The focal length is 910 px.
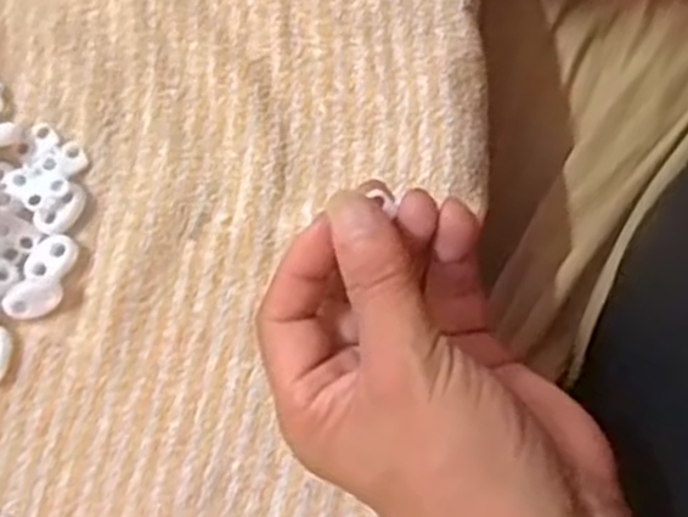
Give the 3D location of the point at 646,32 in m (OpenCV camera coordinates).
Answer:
(0.139, -0.105, 0.411)

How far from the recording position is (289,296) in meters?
0.30

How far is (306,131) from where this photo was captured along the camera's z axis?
1.185 ft

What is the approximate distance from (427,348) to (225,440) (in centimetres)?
10.8

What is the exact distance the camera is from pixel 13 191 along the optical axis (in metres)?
0.35

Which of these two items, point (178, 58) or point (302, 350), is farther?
point (178, 58)

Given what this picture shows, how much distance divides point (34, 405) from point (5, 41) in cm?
14.8

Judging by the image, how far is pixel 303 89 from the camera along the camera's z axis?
0.36 meters

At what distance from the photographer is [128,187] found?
1.179 feet

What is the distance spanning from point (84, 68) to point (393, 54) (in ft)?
0.41

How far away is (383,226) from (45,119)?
158mm

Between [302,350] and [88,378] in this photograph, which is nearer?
[302,350]

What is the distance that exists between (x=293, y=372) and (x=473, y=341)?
66 mm

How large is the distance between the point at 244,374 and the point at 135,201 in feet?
0.26

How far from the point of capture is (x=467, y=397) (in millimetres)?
265

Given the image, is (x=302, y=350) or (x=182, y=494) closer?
(x=302, y=350)

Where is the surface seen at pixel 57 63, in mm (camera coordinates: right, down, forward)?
(-118, -80, 369)

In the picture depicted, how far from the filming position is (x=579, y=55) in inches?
16.49

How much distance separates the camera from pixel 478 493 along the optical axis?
0.26 meters

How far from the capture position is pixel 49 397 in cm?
34.7

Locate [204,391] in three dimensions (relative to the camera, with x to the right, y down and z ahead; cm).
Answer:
(-5.2, 4.9, 34.6)
